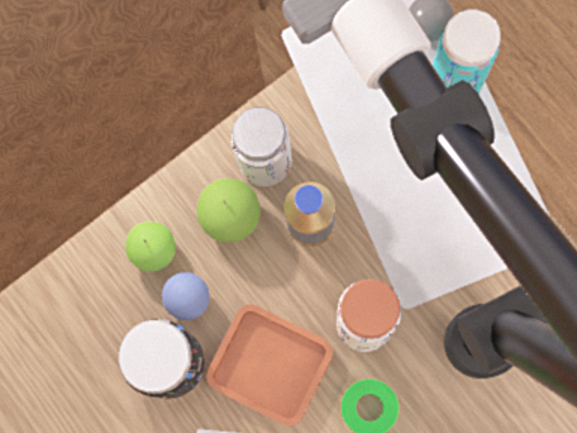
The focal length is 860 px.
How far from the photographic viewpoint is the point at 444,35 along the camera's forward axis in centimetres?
94.6

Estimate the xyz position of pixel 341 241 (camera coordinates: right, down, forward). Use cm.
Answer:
(6.4, 3.1, 104.8)

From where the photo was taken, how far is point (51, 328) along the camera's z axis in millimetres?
1038

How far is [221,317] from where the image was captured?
1032 mm

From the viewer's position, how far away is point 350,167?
1.069 metres

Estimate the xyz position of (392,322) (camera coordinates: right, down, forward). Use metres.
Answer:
(0.106, 0.108, 0.879)

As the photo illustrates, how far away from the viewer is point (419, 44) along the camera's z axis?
0.786m

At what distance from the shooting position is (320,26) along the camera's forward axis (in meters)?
0.813

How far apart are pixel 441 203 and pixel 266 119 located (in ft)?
0.791

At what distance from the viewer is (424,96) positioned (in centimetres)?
77.7

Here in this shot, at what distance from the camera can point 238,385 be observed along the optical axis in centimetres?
100.8
